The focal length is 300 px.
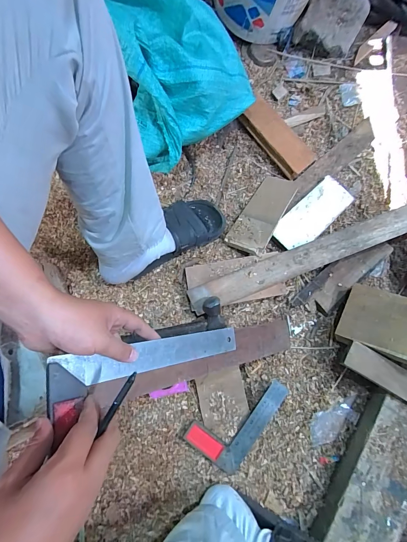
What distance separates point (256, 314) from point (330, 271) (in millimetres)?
198

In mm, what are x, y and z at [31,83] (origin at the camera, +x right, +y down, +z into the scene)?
(-171, -188, 298)

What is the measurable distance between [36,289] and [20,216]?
12.5 centimetres

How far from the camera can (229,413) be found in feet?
1.98

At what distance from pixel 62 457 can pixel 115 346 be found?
0.12 meters

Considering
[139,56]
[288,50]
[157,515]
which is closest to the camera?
[139,56]

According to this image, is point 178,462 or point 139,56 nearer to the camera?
point 139,56

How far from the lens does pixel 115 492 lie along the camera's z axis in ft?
1.90

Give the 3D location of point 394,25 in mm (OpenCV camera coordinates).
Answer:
(538, -692, 840)

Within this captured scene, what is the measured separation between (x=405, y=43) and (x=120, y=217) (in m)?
0.95

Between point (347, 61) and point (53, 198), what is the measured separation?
0.87 m

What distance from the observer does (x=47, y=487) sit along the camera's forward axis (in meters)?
0.24

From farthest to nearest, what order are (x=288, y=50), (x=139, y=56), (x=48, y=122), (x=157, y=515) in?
(x=288, y=50) > (x=157, y=515) > (x=139, y=56) > (x=48, y=122)

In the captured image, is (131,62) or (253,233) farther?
(253,233)

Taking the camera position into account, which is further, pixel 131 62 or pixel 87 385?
pixel 131 62

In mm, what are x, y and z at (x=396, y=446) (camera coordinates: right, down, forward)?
(360, 328, 554)

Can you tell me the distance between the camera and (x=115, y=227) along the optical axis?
525 millimetres

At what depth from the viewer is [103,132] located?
387 mm

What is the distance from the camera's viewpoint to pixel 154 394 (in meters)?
0.59

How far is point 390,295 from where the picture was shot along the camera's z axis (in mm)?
596

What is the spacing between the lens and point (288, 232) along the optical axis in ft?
2.29

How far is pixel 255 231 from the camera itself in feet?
2.23

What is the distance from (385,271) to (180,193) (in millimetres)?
519
